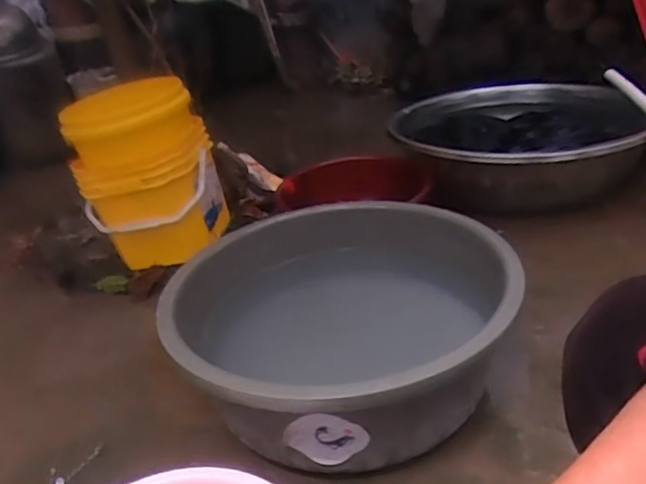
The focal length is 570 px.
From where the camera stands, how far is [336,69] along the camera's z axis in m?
2.537

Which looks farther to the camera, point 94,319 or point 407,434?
point 94,319

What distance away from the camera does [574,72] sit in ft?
4.924

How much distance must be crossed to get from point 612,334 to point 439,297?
59.0 cm

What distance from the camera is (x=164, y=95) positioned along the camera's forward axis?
3.597ft

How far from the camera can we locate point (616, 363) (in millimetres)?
349

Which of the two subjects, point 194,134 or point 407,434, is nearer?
point 407,434

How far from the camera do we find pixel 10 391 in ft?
3.125

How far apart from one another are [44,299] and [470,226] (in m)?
0.908

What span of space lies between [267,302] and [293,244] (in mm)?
112

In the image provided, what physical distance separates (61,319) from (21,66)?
1.128 m

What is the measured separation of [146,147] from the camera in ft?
3.540

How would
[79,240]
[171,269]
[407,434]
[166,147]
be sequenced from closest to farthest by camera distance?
[407,434] < [166,147] < [171,269] < [79,240]

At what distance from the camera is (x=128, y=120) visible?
3.501 ft

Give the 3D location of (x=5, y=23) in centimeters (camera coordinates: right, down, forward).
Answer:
(-103.5, -71.4, 185.6)

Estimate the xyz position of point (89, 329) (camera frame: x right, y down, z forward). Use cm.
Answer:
(-46.7, 17.5, 114.1)

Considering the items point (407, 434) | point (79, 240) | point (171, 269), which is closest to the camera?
point (407, 434)

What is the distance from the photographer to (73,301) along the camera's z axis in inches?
48.21

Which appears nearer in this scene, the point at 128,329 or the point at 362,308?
the point at 362,308

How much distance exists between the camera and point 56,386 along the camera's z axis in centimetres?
96.3

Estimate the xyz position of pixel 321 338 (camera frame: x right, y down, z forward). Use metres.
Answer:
(-0.003, 0.164, 0.973)

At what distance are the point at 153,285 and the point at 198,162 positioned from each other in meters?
0.277

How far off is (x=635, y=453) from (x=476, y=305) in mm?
653
